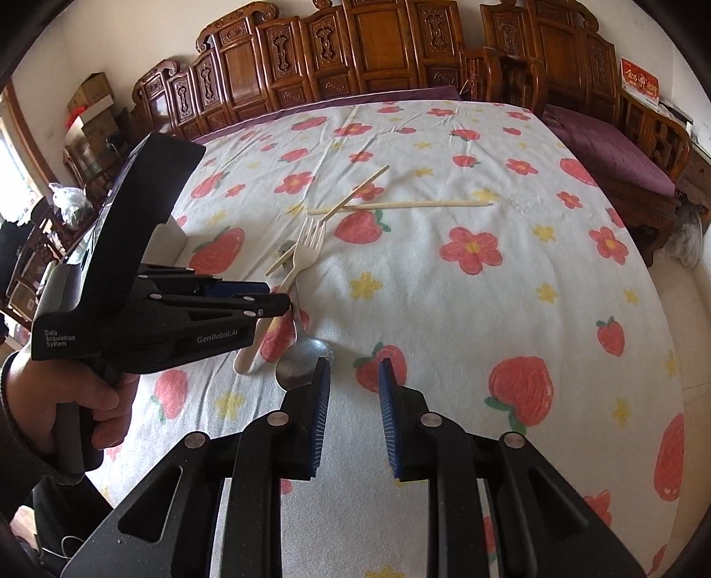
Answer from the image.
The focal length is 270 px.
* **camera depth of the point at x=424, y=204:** 0.262 metres.
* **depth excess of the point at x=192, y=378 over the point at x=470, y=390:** 0.044 metres.
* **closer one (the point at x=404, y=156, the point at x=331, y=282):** The point at x=331, y=282.
